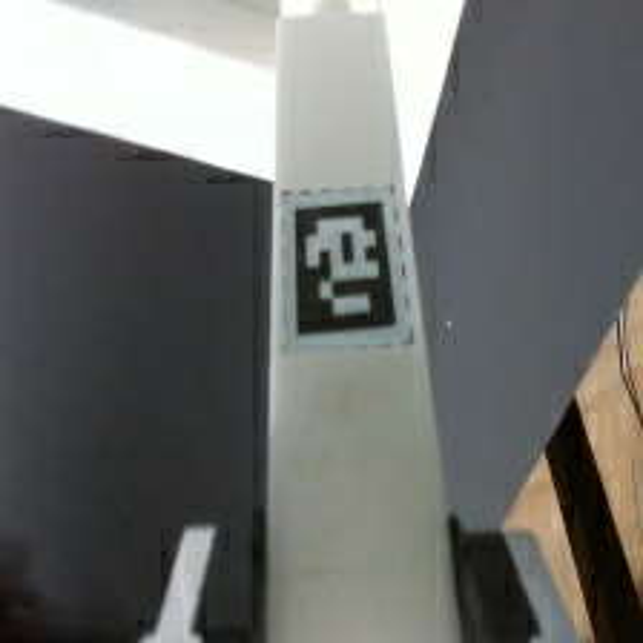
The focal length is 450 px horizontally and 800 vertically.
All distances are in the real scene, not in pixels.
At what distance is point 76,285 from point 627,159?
286 mm

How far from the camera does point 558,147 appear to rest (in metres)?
0.223

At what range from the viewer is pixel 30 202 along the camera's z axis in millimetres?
217

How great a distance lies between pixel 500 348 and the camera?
0.281 meters

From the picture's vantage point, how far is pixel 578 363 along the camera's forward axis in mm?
293

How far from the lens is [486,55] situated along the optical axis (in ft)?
0.657

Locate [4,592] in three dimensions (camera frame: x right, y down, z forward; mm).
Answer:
(-260, 126, 365)

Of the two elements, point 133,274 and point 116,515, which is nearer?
point 133,274

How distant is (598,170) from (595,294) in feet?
0.179

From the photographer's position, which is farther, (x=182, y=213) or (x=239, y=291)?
(x=239, y=291)

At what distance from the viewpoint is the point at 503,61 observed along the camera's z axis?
0.663 ft

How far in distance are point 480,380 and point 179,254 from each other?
0.622 feet

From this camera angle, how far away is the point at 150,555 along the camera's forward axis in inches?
13.97

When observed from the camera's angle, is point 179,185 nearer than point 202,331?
Yes

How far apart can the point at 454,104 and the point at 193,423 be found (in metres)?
0.191

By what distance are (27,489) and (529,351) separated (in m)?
0.337

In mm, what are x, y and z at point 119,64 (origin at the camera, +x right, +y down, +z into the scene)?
(-73, -50, 160)

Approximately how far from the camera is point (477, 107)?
21.1 centimetres

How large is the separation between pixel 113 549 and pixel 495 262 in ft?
0.978

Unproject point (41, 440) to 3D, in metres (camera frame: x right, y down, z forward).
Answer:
(-0.182, 0.045, 0.291)

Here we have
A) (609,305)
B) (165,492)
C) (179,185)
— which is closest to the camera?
(179,185)

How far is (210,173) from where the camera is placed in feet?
0.709

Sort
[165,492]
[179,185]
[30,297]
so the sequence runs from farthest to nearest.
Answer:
[165,492]
[30,297]
[179,185]
